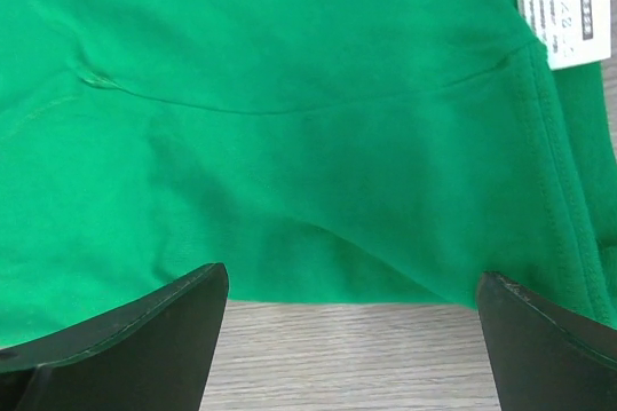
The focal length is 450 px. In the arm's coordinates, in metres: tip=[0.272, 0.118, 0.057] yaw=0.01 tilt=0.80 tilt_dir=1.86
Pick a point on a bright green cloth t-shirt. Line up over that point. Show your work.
Bright green cloth t-shirt: pixel (349, 128)
Where the gripper would land: (374, 263)
Offset right in the image ≈ -0.009 m
Offset up in the image ≈ 0.053 m
Image right, in the arm's axes = (cos(yaw), sin(yaw)) = (cos(0.01), sin(0.01)) = (1.000, 0.010)
Image up, in the arm's axes = (-sin(yaw), cos(yaw)) = (-0.010, 1.000)
Move = offset right × image right + offset up × image up = -0.009 × (1.000, 0.010) + 0.053 × (-0.010, 1.000) = (-0.010, 0.053) m
Goal = tip + move = (0.272, 0.118) + (-0.010, 0.053) = (0.262, 0.171) m
Length of the move = √((-0.010)² + 0.053²) = 0.054 m
Lined up before moving (within 0.02 m)? 0.054 ≥ 0.02, so no
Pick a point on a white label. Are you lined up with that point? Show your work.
White label: pixel (566, 5)
Where the gripper would land: (374, 263)
Offset right in the image ≈ 0.067 m
Offset up in the image ≈ 0.092 m
Image right, in the arm's axes = (cos(yaw), sin(yaw)) = (cos(0.01), sin(0.01)) = (1.000, 0.010)
Image up, in the arm's axes = (-sin(yaw), cos(yaw)) = (-0.010, 1.000)
Move = offset right × image right + offset up × image up = 0.067 × (1.000, 0.010) + 0.092 × (-0.010, 1.000) = (0.066, 0.093) m
Goal = tip + move = (0.272, 0.118) + (0.066, 0.093) = (0.338, 0.211) m
Length of the move = √(0.066² + 0.093²) = 0.114 m
Lined up (within 0.02 m)? 0.114 ≥ 0.02, so no
